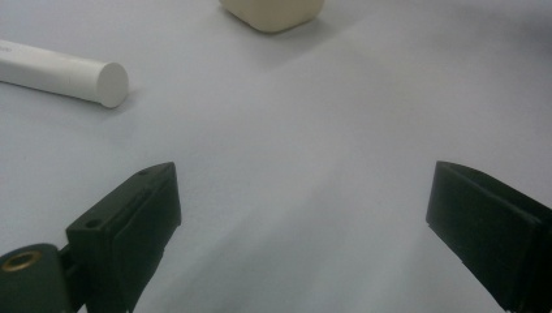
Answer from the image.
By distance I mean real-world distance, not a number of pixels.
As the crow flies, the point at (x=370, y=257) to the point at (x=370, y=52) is 17.9 cm.
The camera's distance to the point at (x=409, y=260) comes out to 13.1 cm.
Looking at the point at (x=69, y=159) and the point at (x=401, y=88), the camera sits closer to the point at (x=69, y=159).
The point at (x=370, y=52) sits 24.1 cm from the camera.
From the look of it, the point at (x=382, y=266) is 12.8 cm from the camera.
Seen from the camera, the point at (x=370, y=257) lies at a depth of 13.0 cm.
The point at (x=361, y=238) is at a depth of 13.5 cm.
